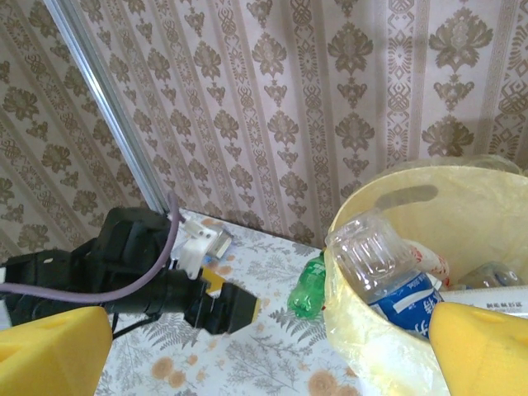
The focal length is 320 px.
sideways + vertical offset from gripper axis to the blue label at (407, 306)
Right: 0.119 m, down: 0.125 m.
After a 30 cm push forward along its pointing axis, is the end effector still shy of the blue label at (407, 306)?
No.
